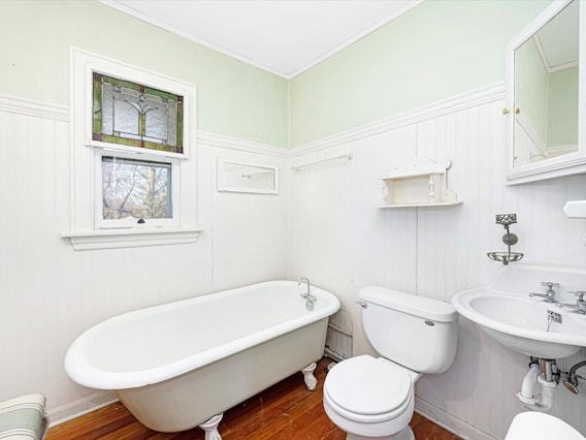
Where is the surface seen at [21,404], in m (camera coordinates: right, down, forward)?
(-1.14, 0.77, 1.19)

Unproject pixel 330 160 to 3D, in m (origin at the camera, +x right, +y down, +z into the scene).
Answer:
(0.31, -0.49, 2.32)

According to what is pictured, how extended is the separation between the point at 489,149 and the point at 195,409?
6.64 feet

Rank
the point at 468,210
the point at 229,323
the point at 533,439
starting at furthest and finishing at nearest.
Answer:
the point at 229,323 → the point at 468,210 → the point at 533,439

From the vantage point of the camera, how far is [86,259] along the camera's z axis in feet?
5.82

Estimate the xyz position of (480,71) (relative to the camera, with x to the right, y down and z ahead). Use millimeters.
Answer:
(1014, -802, 1505)

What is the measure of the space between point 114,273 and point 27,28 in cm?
148

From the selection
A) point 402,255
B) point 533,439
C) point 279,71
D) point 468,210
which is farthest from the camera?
point 279,71

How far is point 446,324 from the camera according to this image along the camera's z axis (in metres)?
1.43

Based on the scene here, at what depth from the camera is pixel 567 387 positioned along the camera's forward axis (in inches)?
45.5

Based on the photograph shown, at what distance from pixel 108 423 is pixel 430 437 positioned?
1879mm

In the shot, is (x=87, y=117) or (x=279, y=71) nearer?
(x=87, y=117)

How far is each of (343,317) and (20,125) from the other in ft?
7.92

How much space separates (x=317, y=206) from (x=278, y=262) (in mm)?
691

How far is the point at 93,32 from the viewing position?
5.84ft

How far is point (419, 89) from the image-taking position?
177 cm

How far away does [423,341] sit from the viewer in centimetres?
149

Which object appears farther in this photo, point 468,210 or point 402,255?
point 402,255

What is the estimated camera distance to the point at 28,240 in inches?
63.3

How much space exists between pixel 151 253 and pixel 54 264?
0.52 metres

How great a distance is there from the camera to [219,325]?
2165mm

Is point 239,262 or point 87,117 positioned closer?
point 87,117

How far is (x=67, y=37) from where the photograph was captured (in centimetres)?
170
